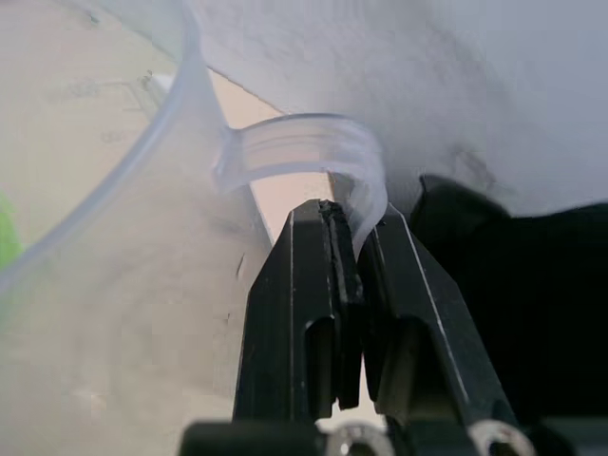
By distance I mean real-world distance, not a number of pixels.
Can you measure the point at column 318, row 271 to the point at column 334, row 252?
Approximately 0.6 cm.
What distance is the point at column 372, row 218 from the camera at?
Approximately 6.9 cm.
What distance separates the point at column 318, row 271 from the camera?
Approximately 6.2 cm.
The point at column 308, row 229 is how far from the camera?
Approximately 6.9 cm.
